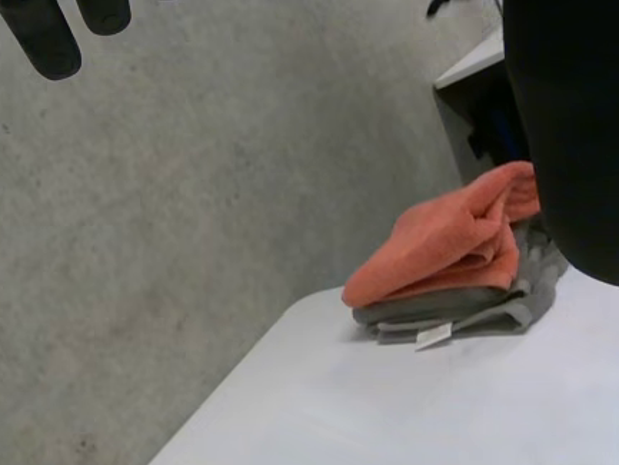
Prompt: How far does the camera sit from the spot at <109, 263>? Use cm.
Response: Approx. 73.0 centimetres

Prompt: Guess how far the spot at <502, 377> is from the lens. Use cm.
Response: Approx. 51.4 centimetres

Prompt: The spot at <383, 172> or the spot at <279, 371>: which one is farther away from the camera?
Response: The spot at <383, 172>

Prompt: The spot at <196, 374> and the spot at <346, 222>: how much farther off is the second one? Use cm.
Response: Approx. 38.0 centimetres

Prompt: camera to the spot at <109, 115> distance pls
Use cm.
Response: Approx. 78.6 centimetres

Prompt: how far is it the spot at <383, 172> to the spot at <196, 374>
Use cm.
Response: Approx. 73.4 centimetres

